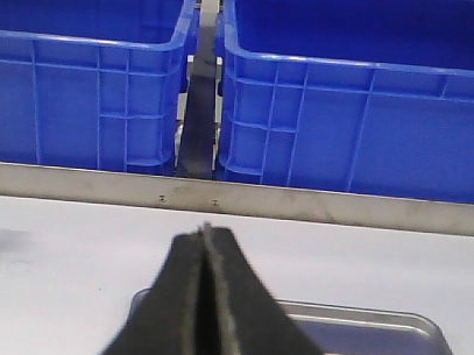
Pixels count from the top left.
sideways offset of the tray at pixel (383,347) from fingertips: right 13.4 cm
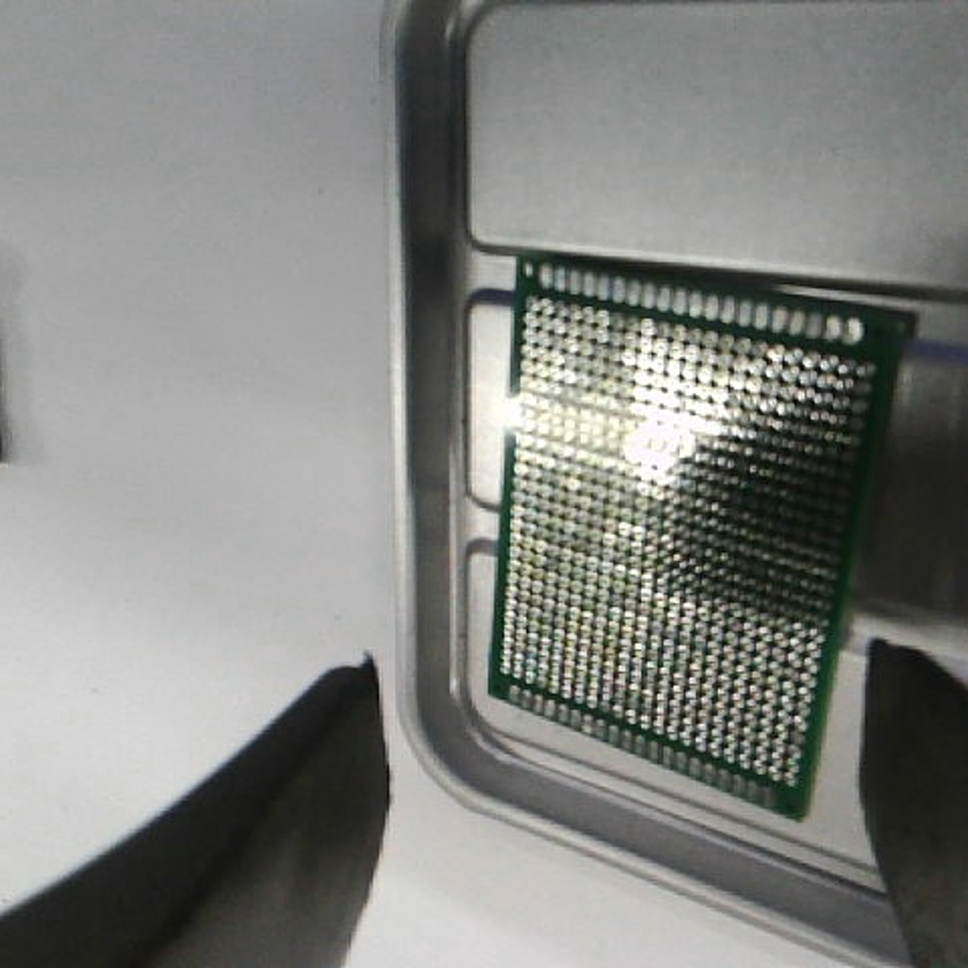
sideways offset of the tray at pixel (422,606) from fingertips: left 3.6 cm
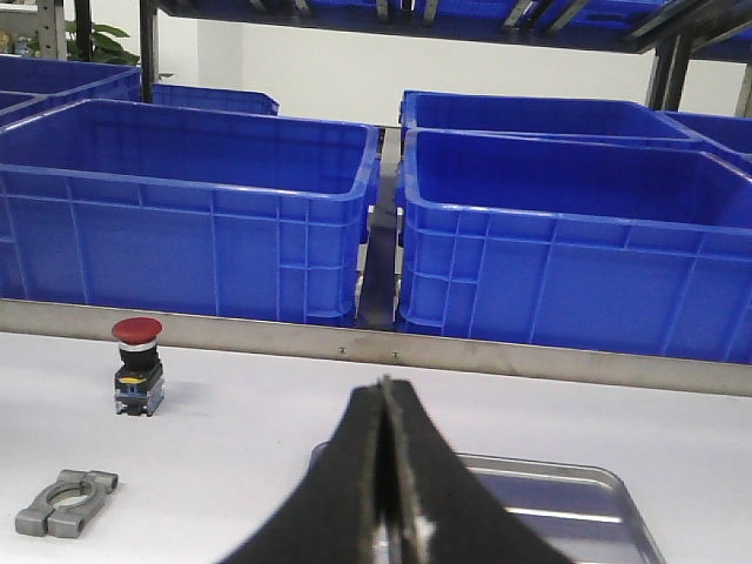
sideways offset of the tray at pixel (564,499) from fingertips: right 13.5 cm
